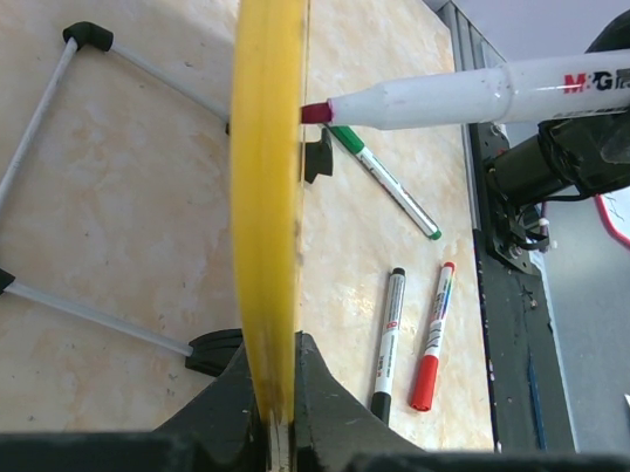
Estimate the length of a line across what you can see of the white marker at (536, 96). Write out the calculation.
True size ≈ 1.0 cm
Edge pixels: (532, 59), (539, 120)
Size in the image = √((539 - 532)² + (120 - 59)²) = 61 px
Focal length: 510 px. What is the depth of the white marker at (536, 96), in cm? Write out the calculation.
Distance = focal length · true size / size in the image = 510 · 1.0 / 61 = 8.4 cm
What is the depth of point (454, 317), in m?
0.403
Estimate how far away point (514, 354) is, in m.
0.441
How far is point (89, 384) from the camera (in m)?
0.204
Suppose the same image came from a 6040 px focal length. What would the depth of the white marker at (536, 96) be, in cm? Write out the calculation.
Distance = focal length · true size / size in the image = 6040 · 1.0 / 61 = 99.0 cm
